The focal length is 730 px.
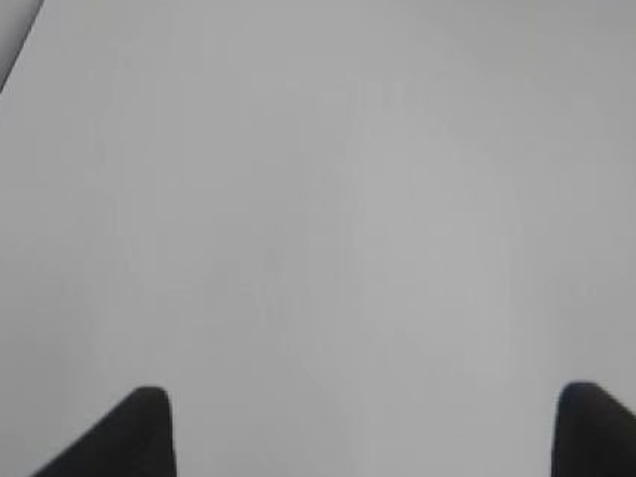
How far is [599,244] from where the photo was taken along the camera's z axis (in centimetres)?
43.4

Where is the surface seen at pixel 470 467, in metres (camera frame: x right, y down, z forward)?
(0.073, 0.110, 0.353)

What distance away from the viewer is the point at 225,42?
24.03 inches

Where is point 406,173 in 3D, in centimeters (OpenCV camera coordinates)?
(6.0, -4.4, 48.9)

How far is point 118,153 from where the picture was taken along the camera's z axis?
0.53m

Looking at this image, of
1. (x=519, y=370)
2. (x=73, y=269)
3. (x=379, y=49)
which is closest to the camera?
(x=519, y=370)

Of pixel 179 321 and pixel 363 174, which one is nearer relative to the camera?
pixel 179 321

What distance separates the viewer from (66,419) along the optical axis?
1.280ft

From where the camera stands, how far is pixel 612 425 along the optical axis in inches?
3.91

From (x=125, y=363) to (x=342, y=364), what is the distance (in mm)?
120

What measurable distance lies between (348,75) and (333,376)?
0.27m

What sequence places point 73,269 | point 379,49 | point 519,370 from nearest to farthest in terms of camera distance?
point 519,370 < point 73,269 < point 379,49

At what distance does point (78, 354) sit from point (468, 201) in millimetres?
252

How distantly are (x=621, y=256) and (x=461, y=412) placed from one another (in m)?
0.14

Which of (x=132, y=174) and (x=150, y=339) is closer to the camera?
(x=150, y=339)

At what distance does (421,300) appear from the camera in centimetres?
41.9

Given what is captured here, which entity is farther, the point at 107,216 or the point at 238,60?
the point at 238,60

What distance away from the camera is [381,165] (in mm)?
496

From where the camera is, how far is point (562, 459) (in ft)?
0.37

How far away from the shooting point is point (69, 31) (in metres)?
0.64

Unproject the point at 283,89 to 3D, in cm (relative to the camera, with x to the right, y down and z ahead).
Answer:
(-2.7, -11.4, 56.1)

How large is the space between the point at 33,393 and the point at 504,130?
34.3 centimetres

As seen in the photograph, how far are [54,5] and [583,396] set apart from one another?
67.0 cm
